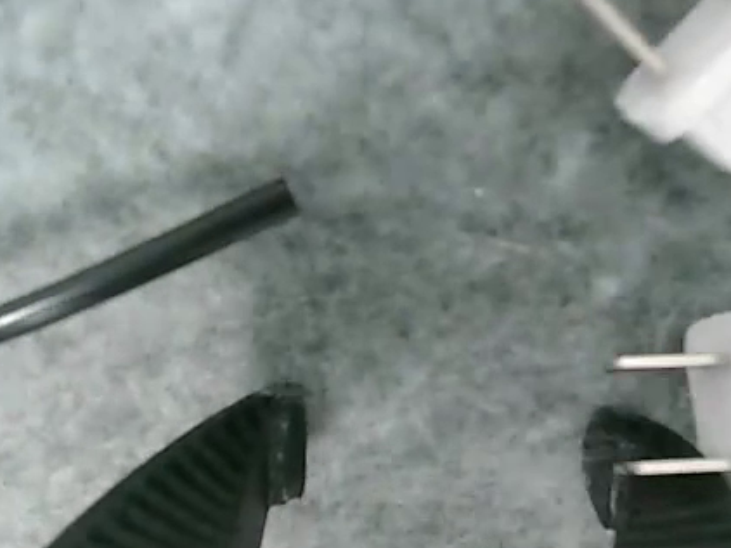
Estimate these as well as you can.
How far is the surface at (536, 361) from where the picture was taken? around 0.121 metres
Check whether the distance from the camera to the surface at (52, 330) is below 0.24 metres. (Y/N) Y
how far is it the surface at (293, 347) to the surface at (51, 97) around 0.050 metres
